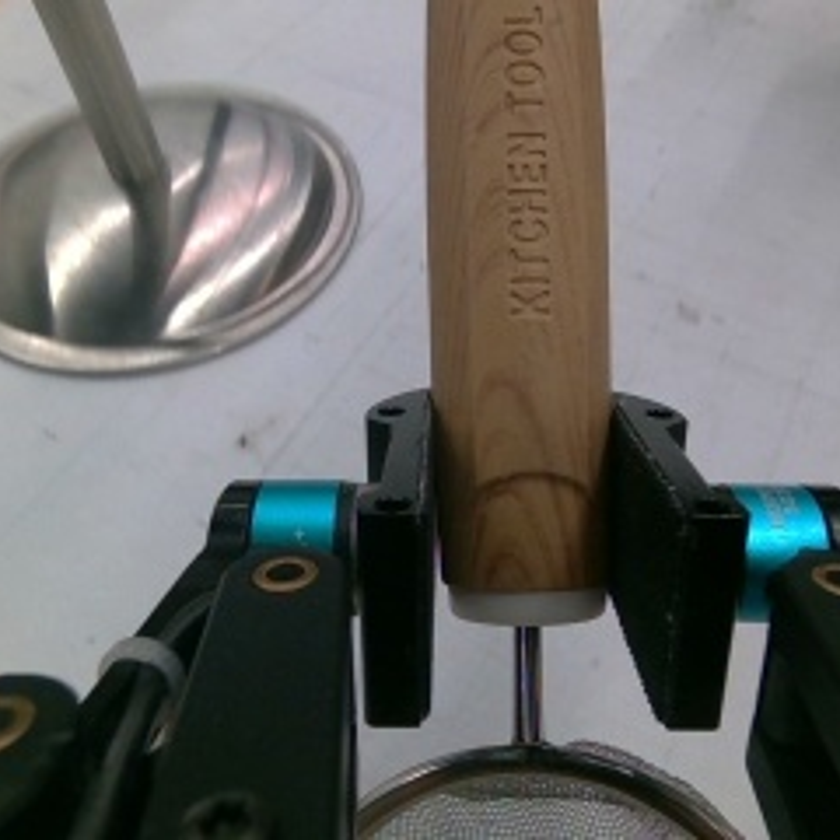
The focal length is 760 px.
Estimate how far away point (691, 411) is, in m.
0.228
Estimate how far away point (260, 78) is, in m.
0.319
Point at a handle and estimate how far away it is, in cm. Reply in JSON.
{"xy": [519, 218], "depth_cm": 8.4}
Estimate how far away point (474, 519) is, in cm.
8.3
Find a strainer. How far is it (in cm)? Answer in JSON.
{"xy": [530, 789], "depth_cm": 8.7}
